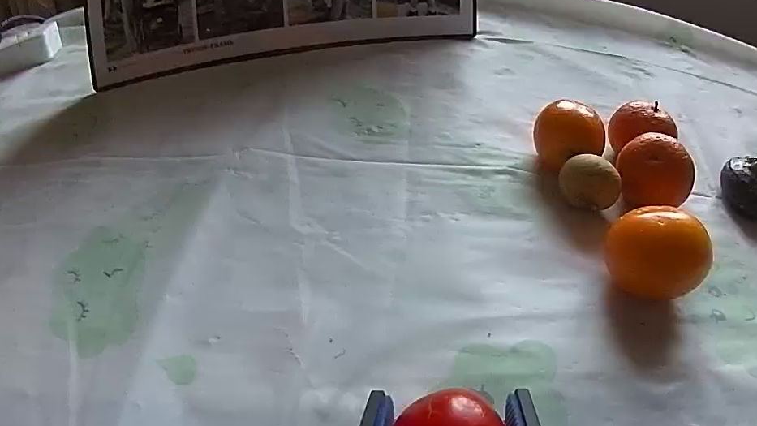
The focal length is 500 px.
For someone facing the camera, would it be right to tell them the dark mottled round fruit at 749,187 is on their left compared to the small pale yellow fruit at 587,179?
yes
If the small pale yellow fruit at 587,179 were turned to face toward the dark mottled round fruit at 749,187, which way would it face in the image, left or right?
right
